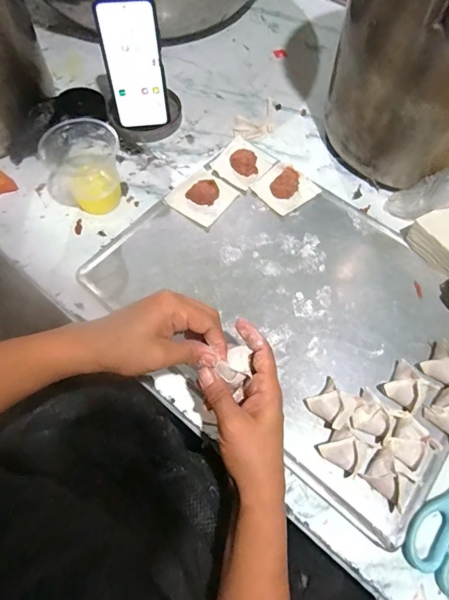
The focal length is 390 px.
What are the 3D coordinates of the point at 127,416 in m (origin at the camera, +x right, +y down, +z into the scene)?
(-0.114, 0.138, 0.472)

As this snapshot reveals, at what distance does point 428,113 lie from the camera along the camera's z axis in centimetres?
46.1

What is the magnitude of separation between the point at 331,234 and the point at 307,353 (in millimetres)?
173

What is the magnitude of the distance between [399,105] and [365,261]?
204 millimetres

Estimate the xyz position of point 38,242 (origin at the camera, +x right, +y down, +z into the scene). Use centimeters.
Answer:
(-24.4, -7.6, 51.7)

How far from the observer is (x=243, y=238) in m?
0.521

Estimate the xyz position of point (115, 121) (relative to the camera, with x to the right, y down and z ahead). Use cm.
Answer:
(-16.7, -27.6, 59.5)

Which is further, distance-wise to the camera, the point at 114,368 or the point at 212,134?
the point at 212,134

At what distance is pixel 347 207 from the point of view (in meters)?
0.544

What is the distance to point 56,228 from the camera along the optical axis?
1.725ft

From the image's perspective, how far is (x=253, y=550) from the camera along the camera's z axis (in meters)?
0.301

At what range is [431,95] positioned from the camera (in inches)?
17.64

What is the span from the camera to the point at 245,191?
21.70 inches

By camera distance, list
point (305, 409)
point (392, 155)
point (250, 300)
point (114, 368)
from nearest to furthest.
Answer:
point (114, 368) → point (305, 409) → point (250, 300) → point (392, 155)

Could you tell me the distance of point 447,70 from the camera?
418mm

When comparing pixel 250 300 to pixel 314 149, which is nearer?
pixel 250 300

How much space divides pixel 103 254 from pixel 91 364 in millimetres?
223

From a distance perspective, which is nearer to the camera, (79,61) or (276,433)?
(276,433)

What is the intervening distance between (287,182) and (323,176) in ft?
0.217

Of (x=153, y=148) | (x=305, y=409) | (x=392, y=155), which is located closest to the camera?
(x=305, y=409)

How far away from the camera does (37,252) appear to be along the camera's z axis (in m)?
0.510

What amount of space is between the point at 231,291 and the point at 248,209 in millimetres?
131

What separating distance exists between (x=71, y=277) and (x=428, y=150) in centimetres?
48.4
